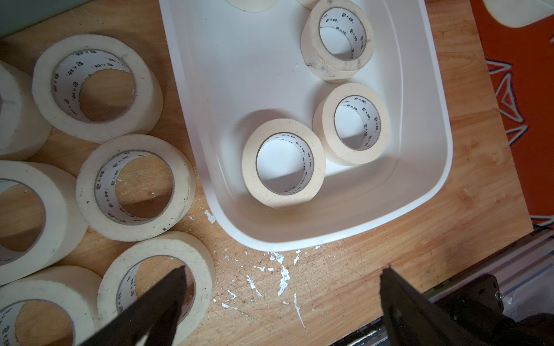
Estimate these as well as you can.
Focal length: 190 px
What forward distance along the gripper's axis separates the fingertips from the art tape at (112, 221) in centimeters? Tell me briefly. Roughly 10.4 cm.
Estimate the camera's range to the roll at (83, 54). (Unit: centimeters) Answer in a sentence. The camera is 22.2 cm from the roll at (83, 54).
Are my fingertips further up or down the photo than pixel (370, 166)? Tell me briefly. The fingertips are further down in the photo.
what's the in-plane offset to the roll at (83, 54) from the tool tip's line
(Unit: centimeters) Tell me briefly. 22.5 cm left and 9.6 cm up in the gripper frame.
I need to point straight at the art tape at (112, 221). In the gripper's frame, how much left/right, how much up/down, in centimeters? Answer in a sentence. The alignment correction needed for the art tape at (112, 221) in the gripper's frame is 18.5 cm left and 5.9 cm down.
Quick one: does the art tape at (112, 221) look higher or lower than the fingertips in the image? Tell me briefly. The art tape at (112, 221) is higher in the image.
